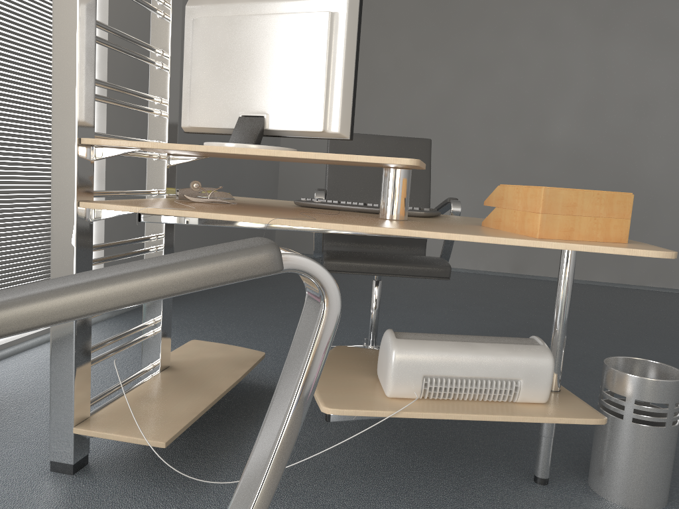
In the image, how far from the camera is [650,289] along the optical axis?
18.0 ft

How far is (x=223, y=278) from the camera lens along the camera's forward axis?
39 centimetres

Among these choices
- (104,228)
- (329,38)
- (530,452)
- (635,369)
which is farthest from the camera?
(104,228)

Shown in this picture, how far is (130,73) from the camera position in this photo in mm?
3203

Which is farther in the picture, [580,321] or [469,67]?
[469,67]

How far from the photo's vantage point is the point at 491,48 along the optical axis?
5546 millimetres

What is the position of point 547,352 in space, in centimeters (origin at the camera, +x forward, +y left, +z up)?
(153, -54, -25)

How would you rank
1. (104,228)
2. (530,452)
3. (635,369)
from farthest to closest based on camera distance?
(104,228) → (530,452) → (635,369)

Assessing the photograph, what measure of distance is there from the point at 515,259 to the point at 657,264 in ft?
4.18

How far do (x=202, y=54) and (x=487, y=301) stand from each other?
3287 millimetres

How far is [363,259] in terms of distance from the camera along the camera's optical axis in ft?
7.25

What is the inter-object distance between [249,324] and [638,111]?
4216mm

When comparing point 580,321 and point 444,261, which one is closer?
point 444,261

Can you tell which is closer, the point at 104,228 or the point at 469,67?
the point at 104,228

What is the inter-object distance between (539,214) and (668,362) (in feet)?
7.46

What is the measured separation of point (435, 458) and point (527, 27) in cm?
479

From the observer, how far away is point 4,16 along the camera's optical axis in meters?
2.39

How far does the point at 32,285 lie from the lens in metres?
0.37

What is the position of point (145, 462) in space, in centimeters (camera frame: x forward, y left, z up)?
(167, 55, -59)

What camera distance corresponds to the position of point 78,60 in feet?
4.69

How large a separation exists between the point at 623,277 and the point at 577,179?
1021 mm

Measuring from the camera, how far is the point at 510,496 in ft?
5.31

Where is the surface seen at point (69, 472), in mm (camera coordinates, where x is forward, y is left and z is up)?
(1569, 721, -581)
